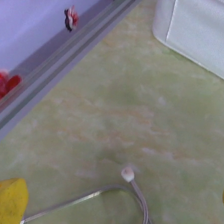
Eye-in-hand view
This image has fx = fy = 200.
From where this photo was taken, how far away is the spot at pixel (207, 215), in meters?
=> 0.17 m
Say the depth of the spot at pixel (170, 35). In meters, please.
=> 0.28 m
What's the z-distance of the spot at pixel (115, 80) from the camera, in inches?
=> 11 in
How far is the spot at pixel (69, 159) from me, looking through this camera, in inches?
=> 8 in
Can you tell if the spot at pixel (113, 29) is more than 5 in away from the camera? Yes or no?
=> Yes
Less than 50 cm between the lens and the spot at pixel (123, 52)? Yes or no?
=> Yes
